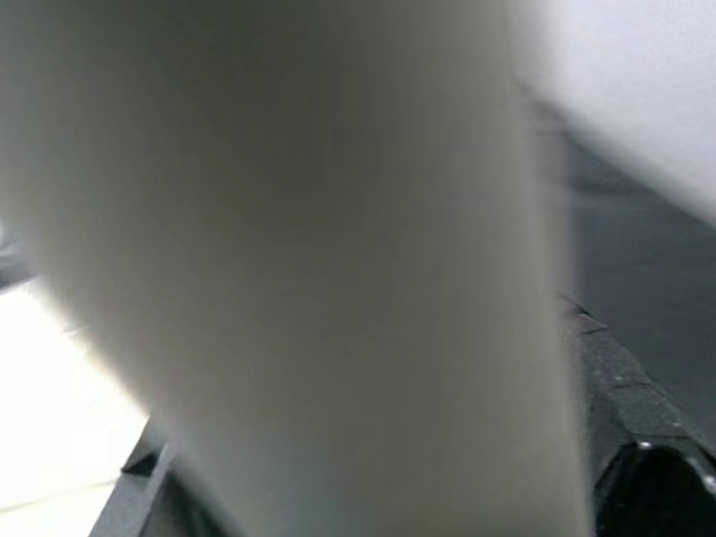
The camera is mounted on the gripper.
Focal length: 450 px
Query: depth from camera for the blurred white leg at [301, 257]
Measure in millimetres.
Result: 41 mm.
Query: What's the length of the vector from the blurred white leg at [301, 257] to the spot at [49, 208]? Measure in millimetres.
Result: 25 mm.
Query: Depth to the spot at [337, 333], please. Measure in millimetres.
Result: 44 mm.
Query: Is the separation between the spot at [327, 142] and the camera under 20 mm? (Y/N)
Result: N.
